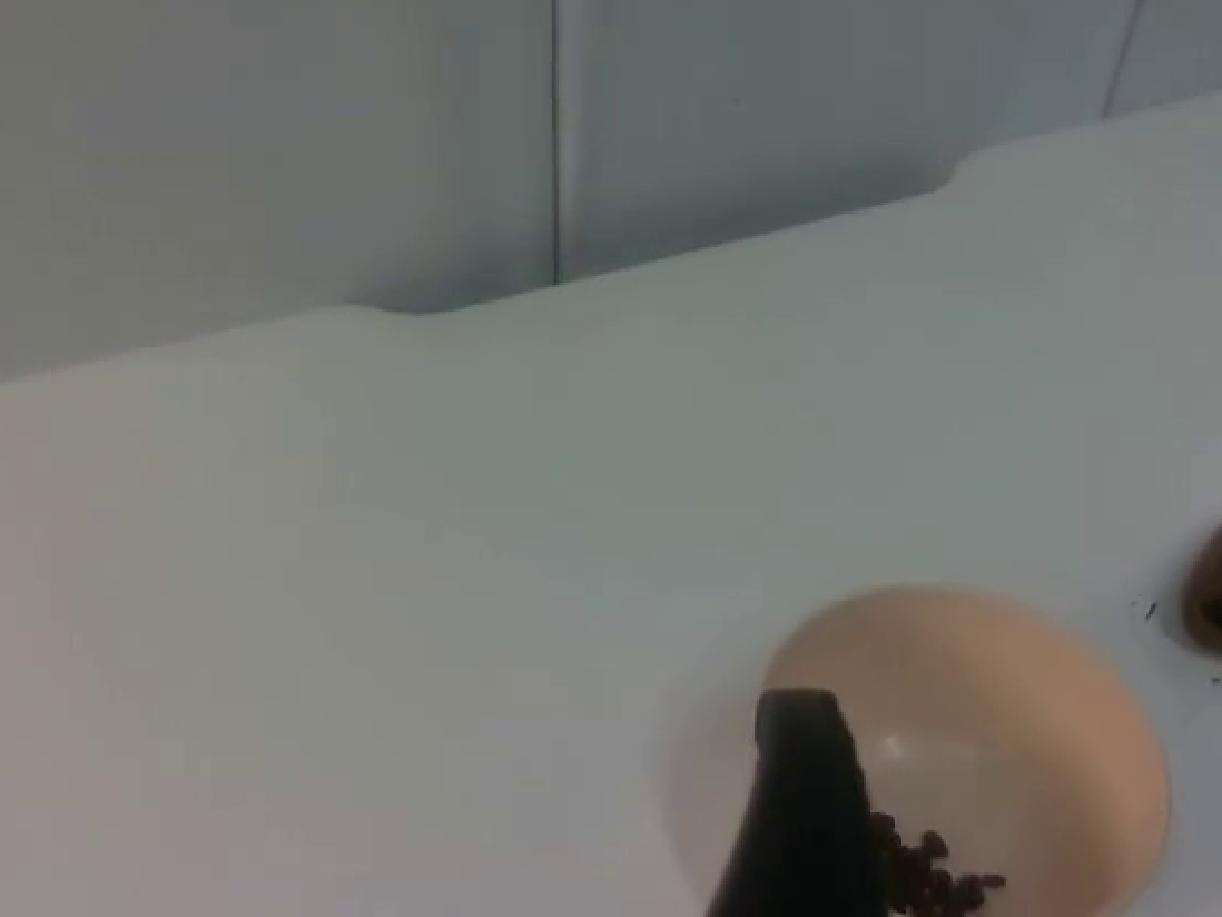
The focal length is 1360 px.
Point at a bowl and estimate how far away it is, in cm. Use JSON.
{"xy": [1004, 740], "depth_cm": 55.3}
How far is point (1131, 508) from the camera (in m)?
0.673
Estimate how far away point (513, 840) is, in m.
0.528
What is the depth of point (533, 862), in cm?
52.3
